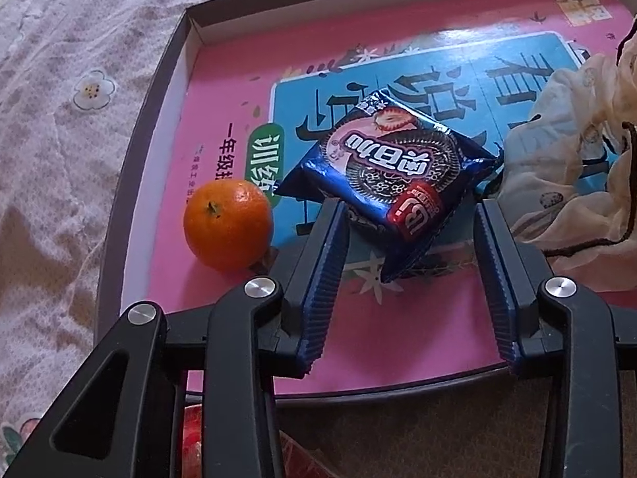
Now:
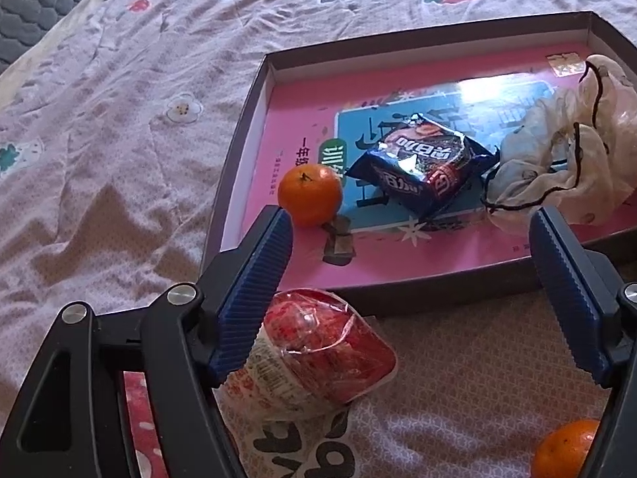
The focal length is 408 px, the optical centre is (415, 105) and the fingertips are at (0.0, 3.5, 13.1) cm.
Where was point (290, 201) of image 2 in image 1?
[198, 242]
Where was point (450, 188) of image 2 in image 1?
[428, 222]
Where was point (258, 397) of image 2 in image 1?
out of view
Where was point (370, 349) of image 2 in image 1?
out of view
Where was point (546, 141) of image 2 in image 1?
[573, 139]
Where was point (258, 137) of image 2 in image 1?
[173, 125]
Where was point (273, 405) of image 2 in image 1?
out of view
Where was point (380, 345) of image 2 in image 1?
out of view
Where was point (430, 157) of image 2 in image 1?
[396, 172]
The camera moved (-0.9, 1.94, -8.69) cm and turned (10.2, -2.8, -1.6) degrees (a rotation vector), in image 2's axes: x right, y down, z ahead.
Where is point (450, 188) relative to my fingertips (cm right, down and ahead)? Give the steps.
In image 1: (428, 222)
Lens distortion: small
Corrected for the turn = (428, 222) rotated by (-10.2, 2.8, 1.6) degrees = (445, 307)
Shift in y = 307 − 188 = 119 px
Pixels from centre = 307 − 105 = 202 px
Depth = (focal length × move down − pixels from centre × move ahead) / shift = (408 × 1.94 − 202 × (-8.69)) / 119 = (791.52 − (-1755.38)) / 119 = 2546.9 / 119 = 21.4 cm
Right of the camera = (x − centre x) × depth / focal length = (450 − 415) × 21.4 / 408 = 1.8 cm
Down from the camera = (y − centre y) × depth / focal length = (188 − 105) × 21.4 / 408 = 4.4 cm
Offset = (right, down, depth) − fingertips = (1.8, 4.4, 21.4) − (0.0, 3.5, 13.1) = (1.8, 0.9, 8.3) cm
Would closing now pinch that exact spot? no
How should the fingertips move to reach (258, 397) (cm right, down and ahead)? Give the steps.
In image 1: out of view, so can't triangulate
Depth by eye ≈ 11.5 cm
Right of the camera ≈ -5.9 cm
Down from the camera ≈ 10.9 cm
Offset = (right, down, depth) − fingertips = (-5.9, 10.9, 11.5) − (0.0, 3.5, 13.1) = (-5.9, 7.4, -1.6) cm
Would closing now pinch that exact spot? no
